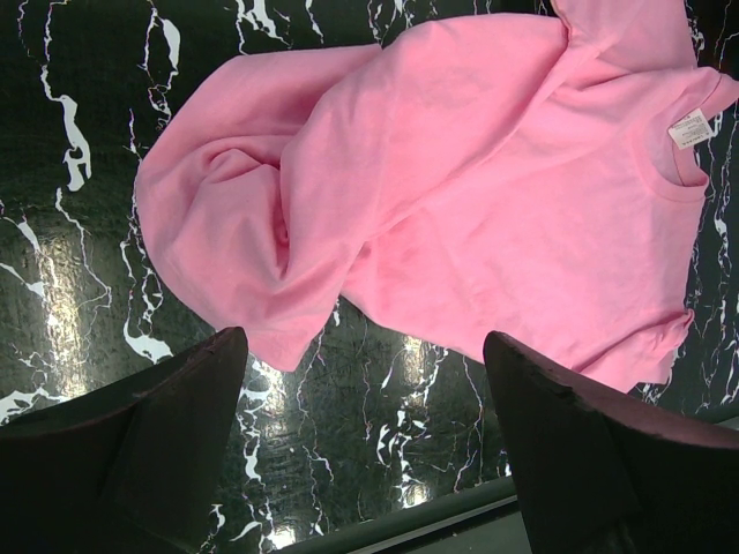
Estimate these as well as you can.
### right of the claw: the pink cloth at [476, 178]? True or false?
True.

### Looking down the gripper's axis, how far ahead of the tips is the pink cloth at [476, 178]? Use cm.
21.0 cm.

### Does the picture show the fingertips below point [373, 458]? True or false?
False.

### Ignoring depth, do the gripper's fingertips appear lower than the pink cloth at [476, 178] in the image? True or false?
True.

